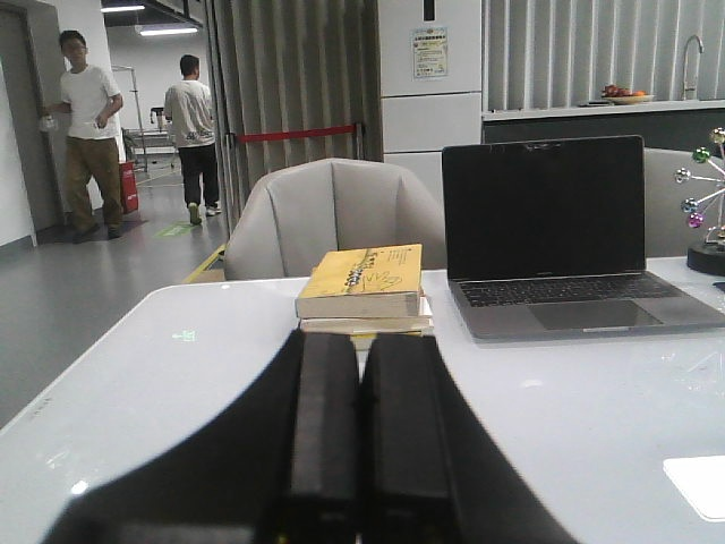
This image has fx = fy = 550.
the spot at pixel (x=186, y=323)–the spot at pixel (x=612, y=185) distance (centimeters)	65
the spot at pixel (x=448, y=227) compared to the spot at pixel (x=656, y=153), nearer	spot at pixel (x=448, y=227)
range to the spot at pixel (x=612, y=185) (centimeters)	84
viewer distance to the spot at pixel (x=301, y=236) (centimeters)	119
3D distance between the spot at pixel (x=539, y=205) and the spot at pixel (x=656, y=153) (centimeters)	46
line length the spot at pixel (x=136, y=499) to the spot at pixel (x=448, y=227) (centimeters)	79
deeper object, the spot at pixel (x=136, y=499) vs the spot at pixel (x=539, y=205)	spot at pixel (x=539, y=205)
